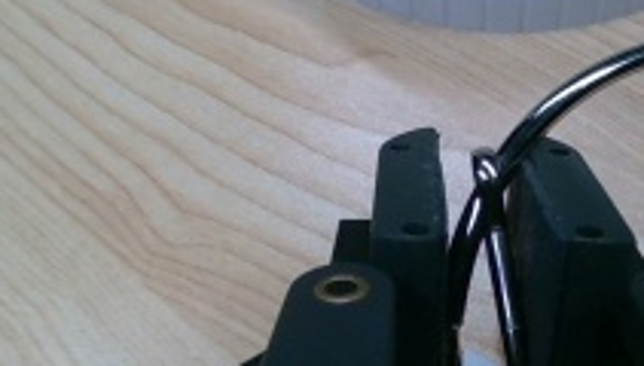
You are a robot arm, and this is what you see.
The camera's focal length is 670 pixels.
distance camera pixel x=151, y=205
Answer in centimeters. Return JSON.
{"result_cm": 17.0}
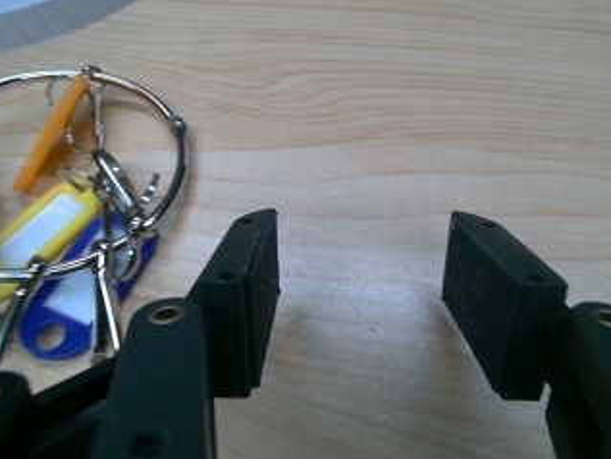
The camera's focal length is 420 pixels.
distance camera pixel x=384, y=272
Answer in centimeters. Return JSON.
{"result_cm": 12.0}
